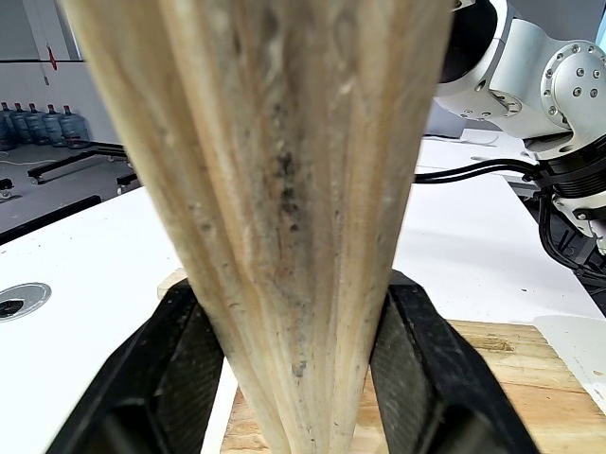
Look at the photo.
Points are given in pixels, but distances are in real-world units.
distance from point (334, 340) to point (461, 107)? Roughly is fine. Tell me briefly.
From point (334, 340) to point (461, 107) it is 21 cm.
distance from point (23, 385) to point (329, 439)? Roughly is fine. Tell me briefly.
From point (23, 385) to point (329, 439) it is 23 cm.
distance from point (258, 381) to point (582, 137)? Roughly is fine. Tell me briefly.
From point (258, 381) to point (582, 137) it is 26 cm.
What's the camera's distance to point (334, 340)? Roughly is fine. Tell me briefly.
Point (334, 340) lies at roughly 7 cm from the camera.
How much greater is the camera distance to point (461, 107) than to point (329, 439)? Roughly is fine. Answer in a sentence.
The depth of point (461, 107) exceeds that of point (329, 439) by 10 cm.
